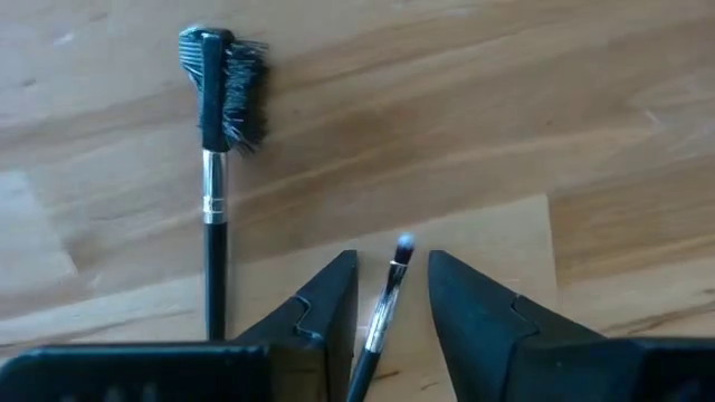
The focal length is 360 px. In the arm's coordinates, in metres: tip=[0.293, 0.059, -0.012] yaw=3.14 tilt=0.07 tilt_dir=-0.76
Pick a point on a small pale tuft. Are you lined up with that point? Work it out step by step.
Small pale tuft: at (406, 240)
Spot straight below the gripper: (399, 264)
Gap right in the image: about 0.002 m
Gap up in the image: about 0.009 m
Image right, in the arm's axes = (cos(yaw), sin(yaw)) = (cos(3.14), sin(3.14)) = (-1.000, 0.002)
Image up, in the arm's axes = (-sin(yaw), cos(yaw)) = (-0.002, -1.000)
Move = gap right * image right + gap up * image up = 0.002 * (-1.000, 0.002) + 0.009 * (-0.002, -1.000) = (-0.002, -0.009) m
Target = tip + move = (0.293, 0.059) + (-0.002, -0.009) = (0.291, 0.050) m
Distance to move = sqrt((-0.002)^2 + (-0.009)^2) = 0.009 m
Lined up (within 0.02 m)? 0.009 < 0.02, so yes
